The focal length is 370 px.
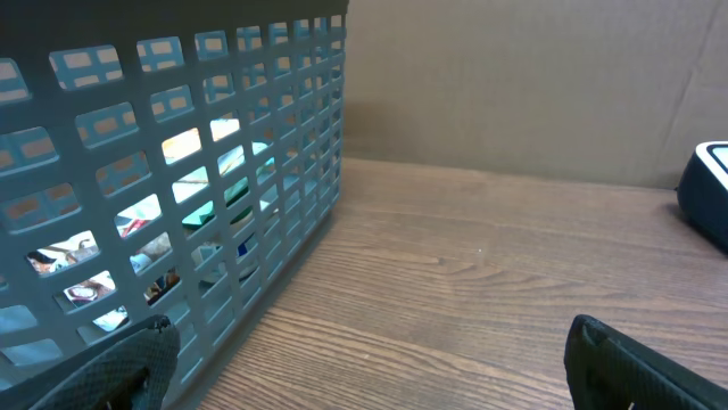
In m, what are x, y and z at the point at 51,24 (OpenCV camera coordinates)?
(-0.114, -0.066, 0.133)

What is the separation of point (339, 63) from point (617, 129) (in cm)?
42.6

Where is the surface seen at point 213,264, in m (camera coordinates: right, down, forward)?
(-0.104, 0.040, 0.252)

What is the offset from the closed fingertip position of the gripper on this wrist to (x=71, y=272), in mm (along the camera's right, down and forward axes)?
(-129, -4, 66)

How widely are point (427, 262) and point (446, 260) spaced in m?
0.023

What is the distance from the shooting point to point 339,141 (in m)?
0.448

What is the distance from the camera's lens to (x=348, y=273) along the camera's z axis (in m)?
0.411

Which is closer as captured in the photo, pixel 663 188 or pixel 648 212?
pixel 648 212

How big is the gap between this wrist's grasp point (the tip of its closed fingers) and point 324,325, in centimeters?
26.6

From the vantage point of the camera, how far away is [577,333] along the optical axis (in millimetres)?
84

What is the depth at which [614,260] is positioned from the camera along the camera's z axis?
409mm

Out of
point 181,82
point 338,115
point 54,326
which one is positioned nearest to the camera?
point 54,326

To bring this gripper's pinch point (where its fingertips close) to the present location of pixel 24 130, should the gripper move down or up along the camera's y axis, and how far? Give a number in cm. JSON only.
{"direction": "up", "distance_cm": 6.1}

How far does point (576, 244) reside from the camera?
438 mm

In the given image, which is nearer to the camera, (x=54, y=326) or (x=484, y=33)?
(x=54, y=326)

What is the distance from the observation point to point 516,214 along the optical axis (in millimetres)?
506

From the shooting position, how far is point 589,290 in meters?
0.369

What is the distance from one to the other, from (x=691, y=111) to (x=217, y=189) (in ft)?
2.003

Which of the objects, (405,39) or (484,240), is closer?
(484,240)

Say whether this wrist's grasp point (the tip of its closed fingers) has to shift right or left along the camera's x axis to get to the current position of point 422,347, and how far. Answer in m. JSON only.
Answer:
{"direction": "right", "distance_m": 0.050}

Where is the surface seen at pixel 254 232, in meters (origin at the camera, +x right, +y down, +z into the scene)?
(-0.091, 0.022, 0.300)

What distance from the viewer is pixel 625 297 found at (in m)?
0.357

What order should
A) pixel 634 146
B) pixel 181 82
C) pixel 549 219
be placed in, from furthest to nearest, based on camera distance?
pixel 634 146 > pixel 549 219 > pixel 181 82

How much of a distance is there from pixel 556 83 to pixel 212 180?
51.9 centimetres

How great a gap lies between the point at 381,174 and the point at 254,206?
38.0cm

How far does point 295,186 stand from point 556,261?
0.980 feet

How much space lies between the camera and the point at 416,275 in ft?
1.323
